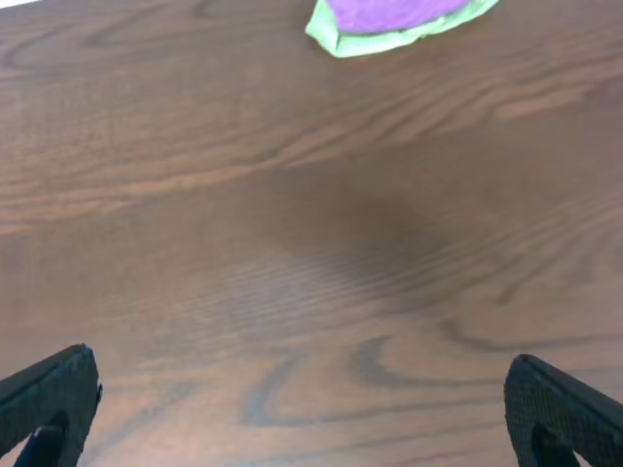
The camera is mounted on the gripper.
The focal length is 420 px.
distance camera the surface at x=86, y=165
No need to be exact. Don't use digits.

Forty-three centimetres.

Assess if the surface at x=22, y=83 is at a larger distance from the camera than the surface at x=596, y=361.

Yep.

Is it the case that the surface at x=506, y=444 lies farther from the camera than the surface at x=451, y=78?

Nope.

